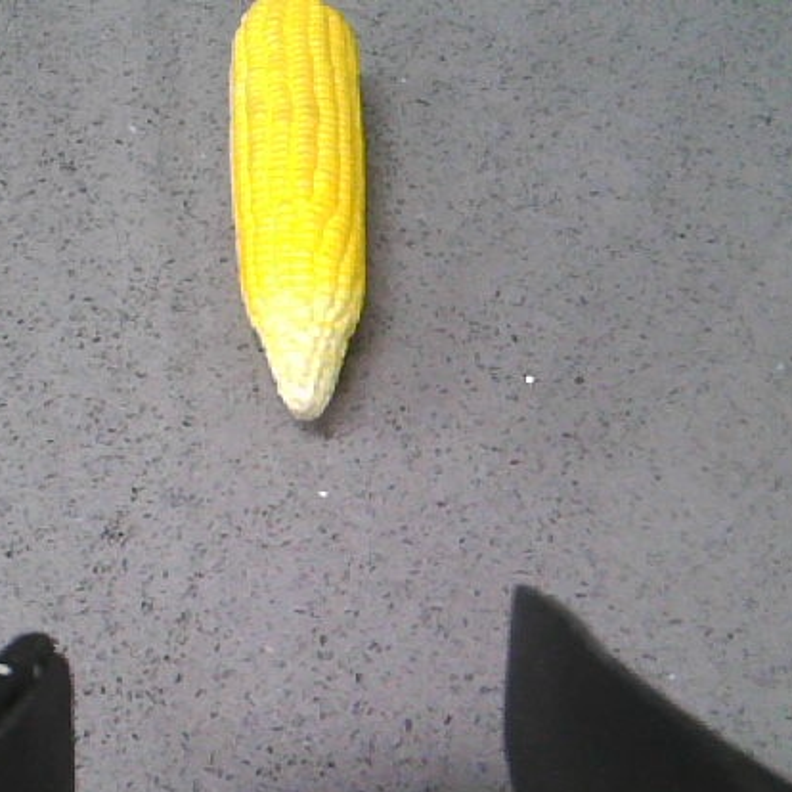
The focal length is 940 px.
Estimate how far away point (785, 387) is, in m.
0.34
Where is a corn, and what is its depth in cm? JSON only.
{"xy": [297, 125], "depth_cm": 32.9}
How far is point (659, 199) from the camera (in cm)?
38.3
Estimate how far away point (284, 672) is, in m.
0.27
